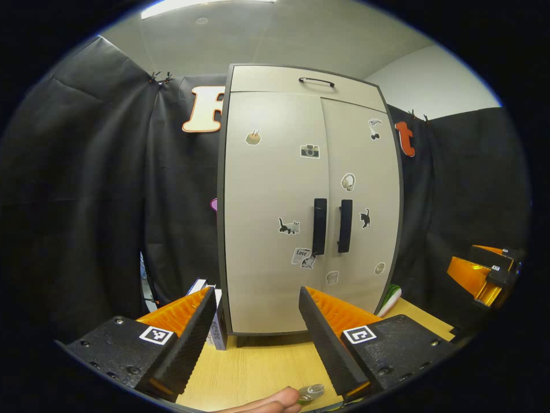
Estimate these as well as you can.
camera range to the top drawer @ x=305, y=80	435 millimetres
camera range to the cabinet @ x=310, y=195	449 millimetres
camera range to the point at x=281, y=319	470 millimetres
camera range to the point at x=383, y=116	454 millimetres
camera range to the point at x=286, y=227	447 millimetres
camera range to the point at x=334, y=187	455 millimetres
